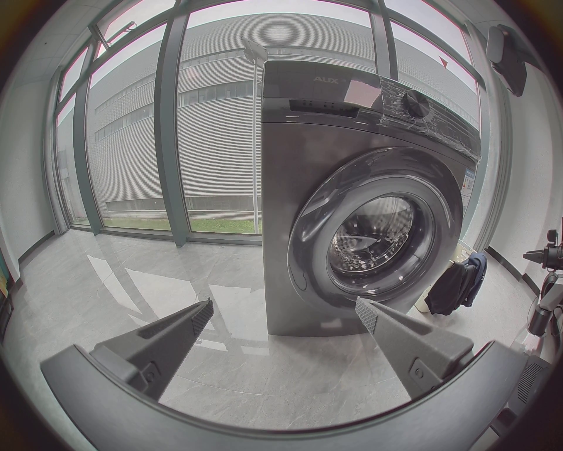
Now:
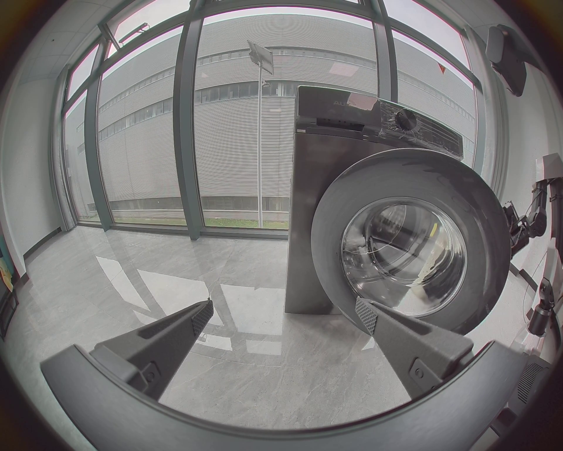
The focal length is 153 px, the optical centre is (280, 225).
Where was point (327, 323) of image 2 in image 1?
[315, 347]
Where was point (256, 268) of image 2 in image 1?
[242, 279]
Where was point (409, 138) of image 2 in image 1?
[420, 129]
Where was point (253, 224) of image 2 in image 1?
[242, 229]
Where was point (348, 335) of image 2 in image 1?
[339, 360]
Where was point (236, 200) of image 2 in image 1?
[223, 203]
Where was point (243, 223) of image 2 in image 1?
[231, 229]
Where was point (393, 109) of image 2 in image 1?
[399, 90]
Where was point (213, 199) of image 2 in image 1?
[199, 203]
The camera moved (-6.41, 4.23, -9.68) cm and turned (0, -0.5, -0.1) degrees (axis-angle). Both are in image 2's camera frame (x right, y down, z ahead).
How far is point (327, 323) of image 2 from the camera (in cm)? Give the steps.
Match in image 1: (315, 347)
Lens distortion: too large to triangulate
Depth ≈ 60.2 cm
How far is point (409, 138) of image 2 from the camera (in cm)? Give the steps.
Match in image 1: (420, 129)
Lens distortion: too large to triangulate
Depth ≈ 29.7 cm
